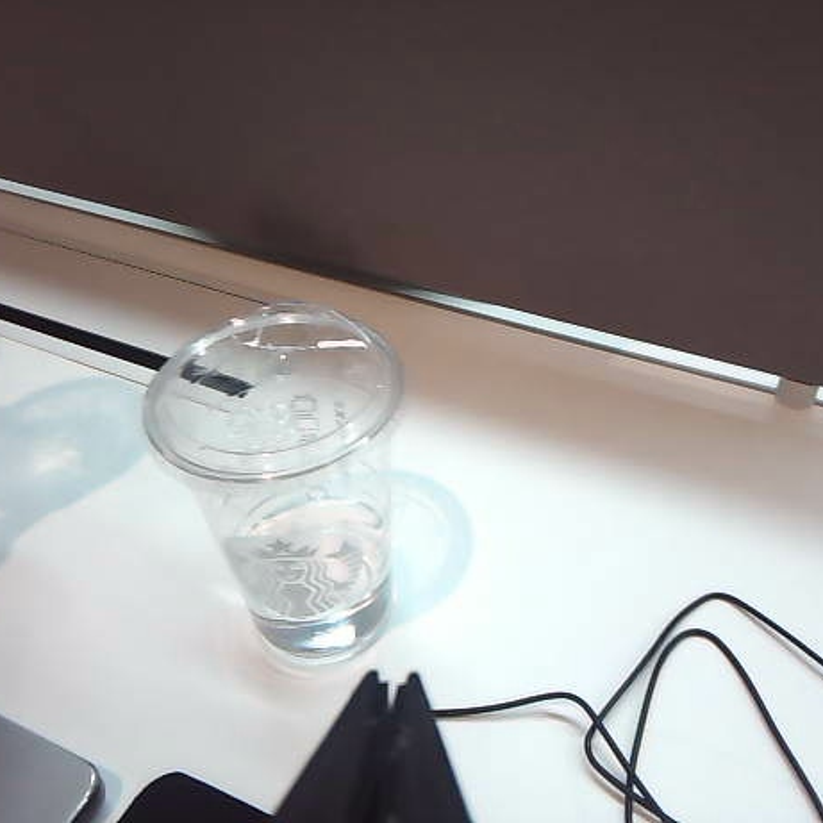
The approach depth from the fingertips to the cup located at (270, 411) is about 18.6 cm.
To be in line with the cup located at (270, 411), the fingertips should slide 6.9 cm to the left.
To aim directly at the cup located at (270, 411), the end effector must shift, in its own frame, down.
